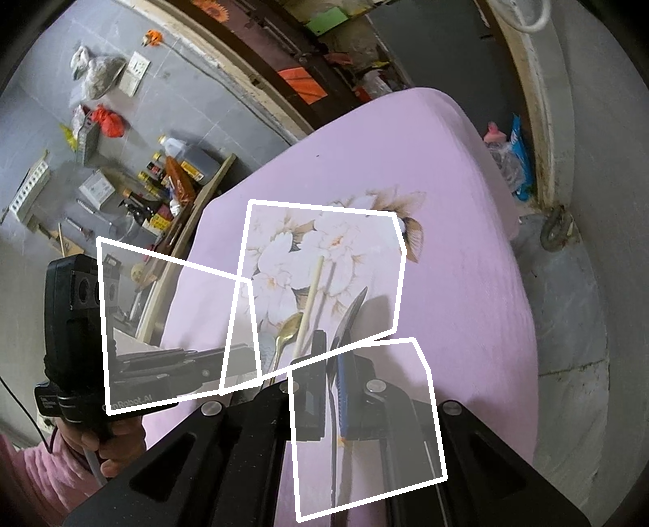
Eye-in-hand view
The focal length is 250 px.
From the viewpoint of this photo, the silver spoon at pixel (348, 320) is 134 millimetres away.
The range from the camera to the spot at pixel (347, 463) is 96 millimetres.
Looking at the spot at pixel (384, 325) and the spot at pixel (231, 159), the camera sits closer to the spot at pixel (384, 325).
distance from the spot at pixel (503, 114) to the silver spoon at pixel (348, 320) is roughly 1156 millimetres
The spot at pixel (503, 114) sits 687 millimetres from the camera.
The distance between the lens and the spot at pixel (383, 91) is 1153 millimetres.
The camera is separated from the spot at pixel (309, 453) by 113 millimetres.
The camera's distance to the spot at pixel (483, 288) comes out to 106 millimetres.
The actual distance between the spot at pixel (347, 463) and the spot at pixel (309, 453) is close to 26 millimetres.
